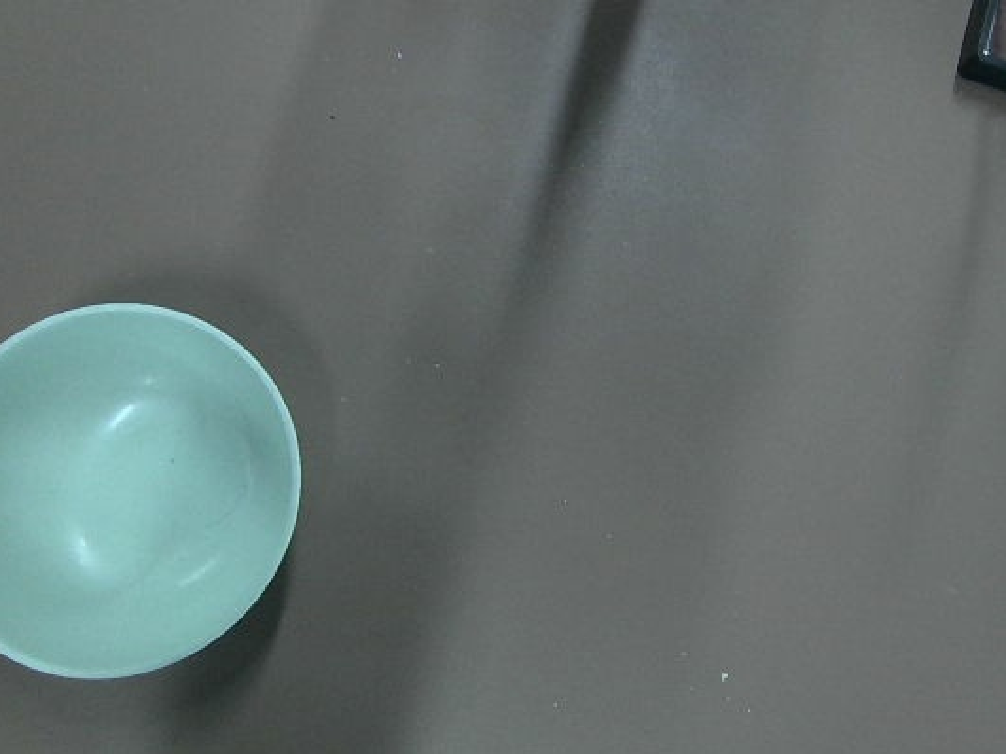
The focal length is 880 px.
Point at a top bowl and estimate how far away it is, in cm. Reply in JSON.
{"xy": [118, 468], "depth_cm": 36.8}
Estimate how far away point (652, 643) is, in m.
0.378
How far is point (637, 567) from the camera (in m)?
0.383
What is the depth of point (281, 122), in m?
0.404
